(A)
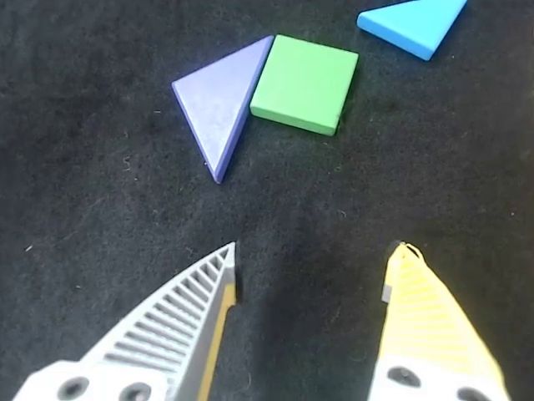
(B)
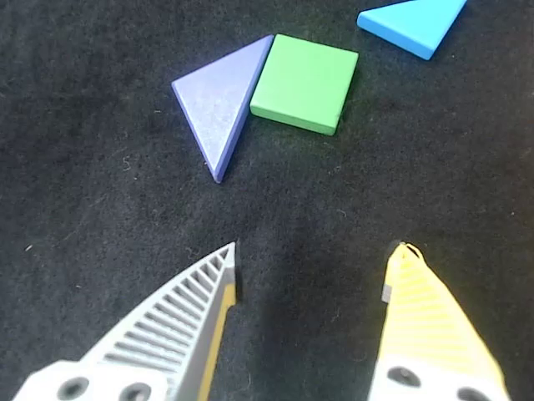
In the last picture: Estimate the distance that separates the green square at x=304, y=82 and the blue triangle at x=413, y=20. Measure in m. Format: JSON {"estimate_m": 0.054}
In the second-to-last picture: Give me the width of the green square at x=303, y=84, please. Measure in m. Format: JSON {"estimate_m": 0.037}
